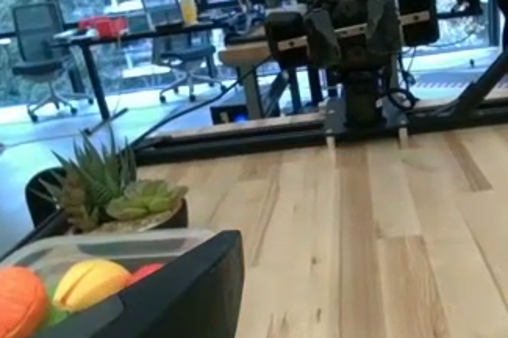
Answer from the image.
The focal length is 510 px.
Q: Tell me how to nudge the arm so it's aiming right at the orange toy pumpkin located at 3,313. Use centimetres. Count left and down as positive.
A: (21.9, 14.7)
Q: What's the approach distance from the fingertips to the orange toy pumpkin located at 3,313 in centimetres?
A: 17.3
